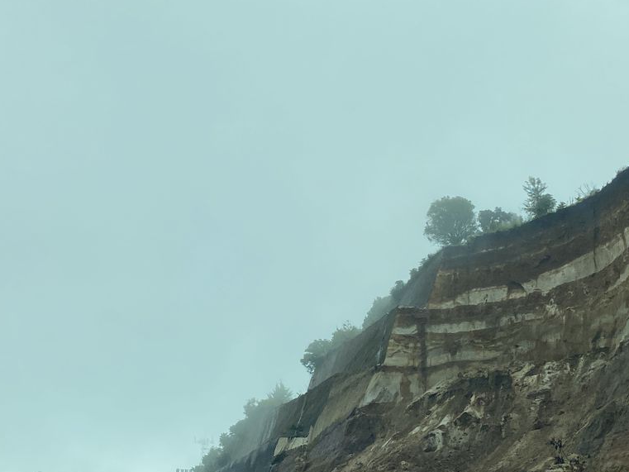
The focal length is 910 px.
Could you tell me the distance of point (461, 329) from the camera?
50391 millimetres

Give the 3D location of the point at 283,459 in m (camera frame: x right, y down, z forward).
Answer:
(-2.10, 15.56, 63.12)

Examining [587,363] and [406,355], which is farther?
[406,355]

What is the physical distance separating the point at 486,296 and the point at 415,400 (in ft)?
23.1

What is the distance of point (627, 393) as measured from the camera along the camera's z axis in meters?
34.6

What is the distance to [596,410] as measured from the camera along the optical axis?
119ft

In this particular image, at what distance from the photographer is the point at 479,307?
49.9 metres

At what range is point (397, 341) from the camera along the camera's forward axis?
52.4m

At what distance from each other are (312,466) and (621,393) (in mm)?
24134

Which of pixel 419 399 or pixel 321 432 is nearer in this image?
pixel 419 399

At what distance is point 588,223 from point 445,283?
32.7 ft

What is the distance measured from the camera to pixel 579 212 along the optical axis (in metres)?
46.9

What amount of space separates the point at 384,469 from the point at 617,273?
14522mm

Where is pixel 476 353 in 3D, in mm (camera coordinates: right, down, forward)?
(8784, 6356, 48850)

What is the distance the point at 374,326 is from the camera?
62055 mm

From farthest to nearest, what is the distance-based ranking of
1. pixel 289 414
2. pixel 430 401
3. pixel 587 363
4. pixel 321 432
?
pixel 289 414, pixel 321 432, pixel 430 401, pixel 587 363

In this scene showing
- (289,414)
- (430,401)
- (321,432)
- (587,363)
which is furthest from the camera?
(289,414)

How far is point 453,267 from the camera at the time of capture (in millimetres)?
52854

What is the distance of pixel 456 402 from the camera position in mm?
45165

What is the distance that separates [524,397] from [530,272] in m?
8.64

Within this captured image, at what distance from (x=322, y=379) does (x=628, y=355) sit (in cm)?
4380

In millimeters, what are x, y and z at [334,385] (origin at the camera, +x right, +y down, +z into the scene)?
(1372, 10125, 61305)

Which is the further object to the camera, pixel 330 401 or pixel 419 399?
pixel 330 401
